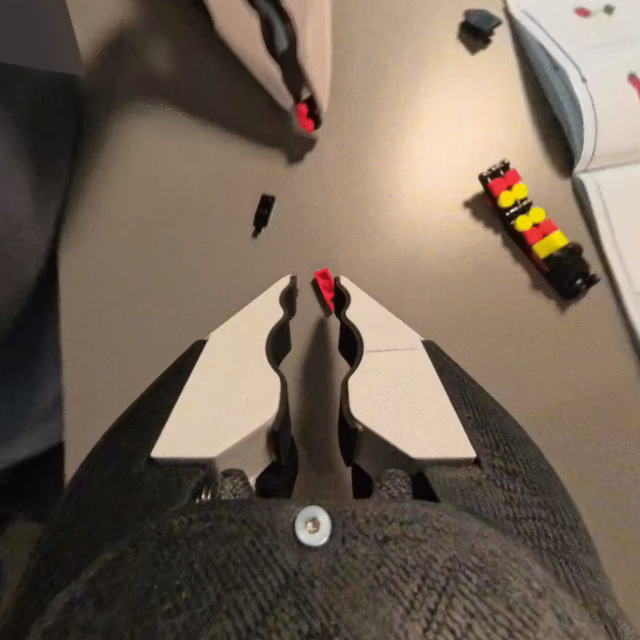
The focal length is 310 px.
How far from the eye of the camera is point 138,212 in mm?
186

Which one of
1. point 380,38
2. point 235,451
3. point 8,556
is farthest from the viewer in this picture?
point 8,556

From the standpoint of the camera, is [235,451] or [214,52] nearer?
[235,451]

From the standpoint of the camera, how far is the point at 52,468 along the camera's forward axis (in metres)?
0.26

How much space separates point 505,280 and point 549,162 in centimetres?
7.6

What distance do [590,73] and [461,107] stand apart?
62mm

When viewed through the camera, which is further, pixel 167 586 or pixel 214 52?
pixel 214 52

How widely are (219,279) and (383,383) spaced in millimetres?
126

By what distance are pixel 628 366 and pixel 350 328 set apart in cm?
15.0

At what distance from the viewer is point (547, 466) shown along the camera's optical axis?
6.4 centimetres

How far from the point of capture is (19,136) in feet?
0.51

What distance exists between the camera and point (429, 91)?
0.19 m

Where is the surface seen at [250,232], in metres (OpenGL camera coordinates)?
(-0.040, 0.051, -0.179)

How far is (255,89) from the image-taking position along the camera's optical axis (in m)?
0.20

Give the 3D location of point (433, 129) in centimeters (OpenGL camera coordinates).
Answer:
(6.7, 11.4, -18.3)

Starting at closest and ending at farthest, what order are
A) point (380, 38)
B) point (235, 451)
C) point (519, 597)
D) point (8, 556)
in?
point (519, 597) < point (235, 451) < point (380, 38) < point (8, 556)

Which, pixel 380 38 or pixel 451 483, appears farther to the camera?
pixel 380 38

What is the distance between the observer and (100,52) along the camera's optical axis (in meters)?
0.21

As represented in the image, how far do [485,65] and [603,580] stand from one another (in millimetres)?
247

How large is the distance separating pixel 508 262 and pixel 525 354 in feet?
0.16

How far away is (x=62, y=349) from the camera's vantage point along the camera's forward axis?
175 millimetres

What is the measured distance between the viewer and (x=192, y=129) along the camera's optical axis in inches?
7.58

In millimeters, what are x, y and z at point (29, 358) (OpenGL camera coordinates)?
(-183, -24, -197)
